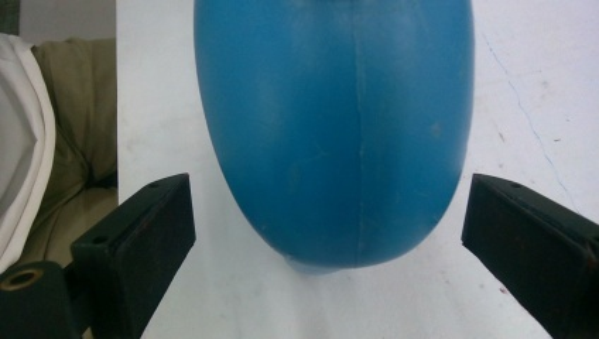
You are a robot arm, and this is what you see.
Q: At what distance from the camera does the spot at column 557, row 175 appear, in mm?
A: Roughly 211 mm.
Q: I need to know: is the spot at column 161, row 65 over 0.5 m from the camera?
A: Nope.
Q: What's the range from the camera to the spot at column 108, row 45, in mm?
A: Roughly 380 mm.
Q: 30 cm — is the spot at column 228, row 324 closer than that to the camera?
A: Yep.
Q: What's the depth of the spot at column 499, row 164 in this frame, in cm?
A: Roughly 21.5 cm.
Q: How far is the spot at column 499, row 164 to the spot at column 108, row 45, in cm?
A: Roughly 44.0 cm.
